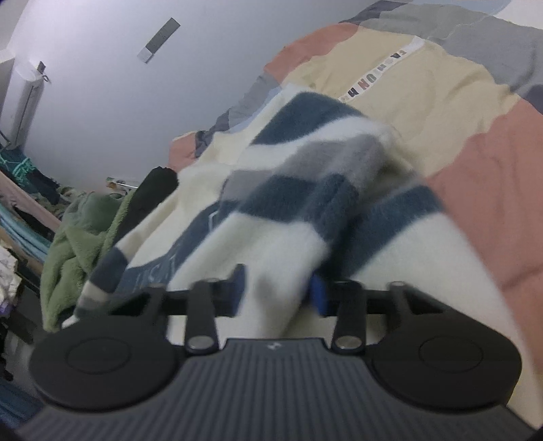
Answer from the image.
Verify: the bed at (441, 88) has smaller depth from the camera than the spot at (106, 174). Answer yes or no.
Yes.
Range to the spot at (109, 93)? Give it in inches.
About 53.8 in.
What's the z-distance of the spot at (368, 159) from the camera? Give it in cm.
About 15.5 cm.
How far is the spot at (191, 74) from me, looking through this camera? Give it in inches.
About 54.4 in.
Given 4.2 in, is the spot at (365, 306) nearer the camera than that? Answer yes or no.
Yes.
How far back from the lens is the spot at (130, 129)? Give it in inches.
About 61.8 in.
